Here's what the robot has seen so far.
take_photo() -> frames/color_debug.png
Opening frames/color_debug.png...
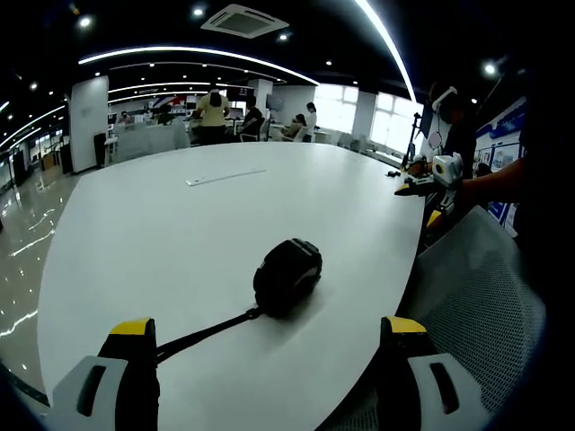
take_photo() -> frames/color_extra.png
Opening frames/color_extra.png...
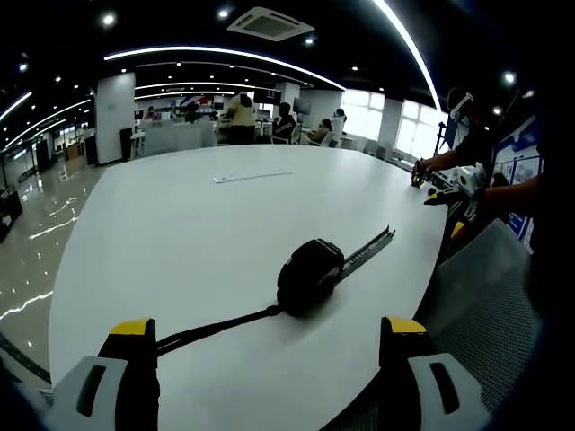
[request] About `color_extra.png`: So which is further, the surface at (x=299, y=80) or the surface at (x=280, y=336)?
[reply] surface at (x=299, y=80)
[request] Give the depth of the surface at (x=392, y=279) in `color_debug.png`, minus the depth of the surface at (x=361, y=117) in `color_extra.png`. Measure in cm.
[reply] -481
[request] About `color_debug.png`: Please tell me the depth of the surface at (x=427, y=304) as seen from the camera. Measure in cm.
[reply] 22
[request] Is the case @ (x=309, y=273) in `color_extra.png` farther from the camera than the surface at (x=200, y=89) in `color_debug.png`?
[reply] no
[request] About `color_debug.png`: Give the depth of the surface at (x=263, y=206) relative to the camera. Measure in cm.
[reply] 45
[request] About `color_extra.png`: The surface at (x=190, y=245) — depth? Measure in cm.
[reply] 30
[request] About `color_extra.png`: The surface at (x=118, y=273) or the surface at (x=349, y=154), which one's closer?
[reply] surface at (x=118, y=273)
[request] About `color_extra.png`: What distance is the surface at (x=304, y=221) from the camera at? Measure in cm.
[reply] 40
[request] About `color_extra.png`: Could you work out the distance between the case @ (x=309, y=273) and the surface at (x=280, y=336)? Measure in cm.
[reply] 8
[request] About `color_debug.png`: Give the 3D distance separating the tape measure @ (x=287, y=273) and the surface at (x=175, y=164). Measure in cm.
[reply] 73
